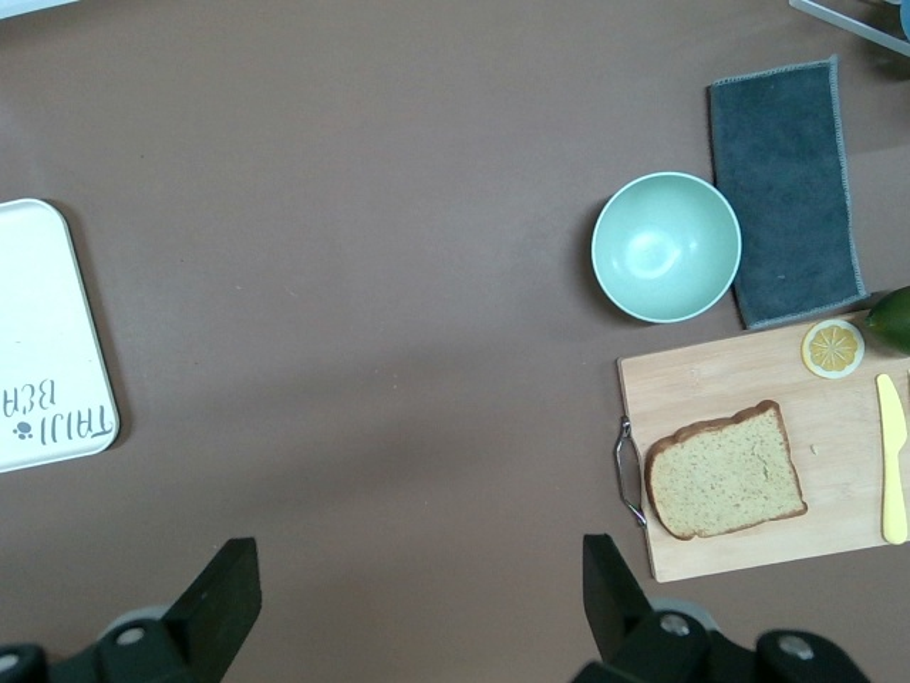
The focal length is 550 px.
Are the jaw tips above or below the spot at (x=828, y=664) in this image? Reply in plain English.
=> In the image, the jaw tips are above the spot at (x=828, y=664).
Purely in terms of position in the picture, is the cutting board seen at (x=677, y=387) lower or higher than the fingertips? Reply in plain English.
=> In the picture, the cutting board seen at (x=677, y=387) appears higher than the fingertips.
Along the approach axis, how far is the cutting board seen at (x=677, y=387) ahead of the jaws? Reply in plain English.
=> About 14.8 in.
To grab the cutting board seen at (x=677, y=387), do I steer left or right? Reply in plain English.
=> Should be right.
